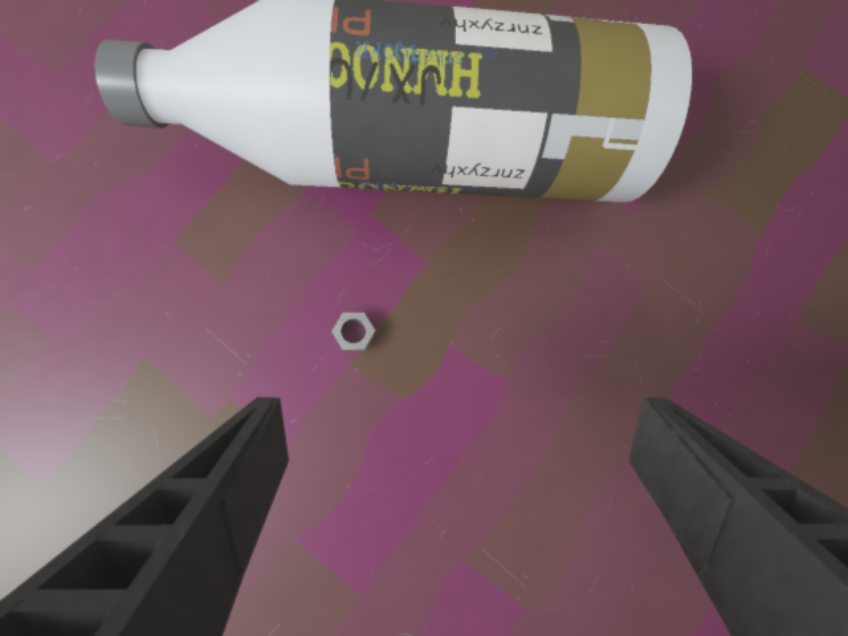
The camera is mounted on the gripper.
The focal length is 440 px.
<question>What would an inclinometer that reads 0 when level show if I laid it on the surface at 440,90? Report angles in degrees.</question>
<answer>29</answer>
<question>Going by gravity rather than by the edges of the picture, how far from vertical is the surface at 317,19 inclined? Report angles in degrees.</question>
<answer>82</answer>
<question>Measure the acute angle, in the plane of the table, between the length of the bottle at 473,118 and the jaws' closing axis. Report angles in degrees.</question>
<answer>1</answer>
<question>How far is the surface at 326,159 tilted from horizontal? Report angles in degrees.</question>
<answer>73</answer>
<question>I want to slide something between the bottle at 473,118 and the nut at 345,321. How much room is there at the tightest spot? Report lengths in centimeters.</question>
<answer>5.3</answer>
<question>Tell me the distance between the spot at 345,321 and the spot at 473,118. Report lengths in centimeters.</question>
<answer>9.5</answer>
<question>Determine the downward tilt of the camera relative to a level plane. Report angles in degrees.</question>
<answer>79</answer>
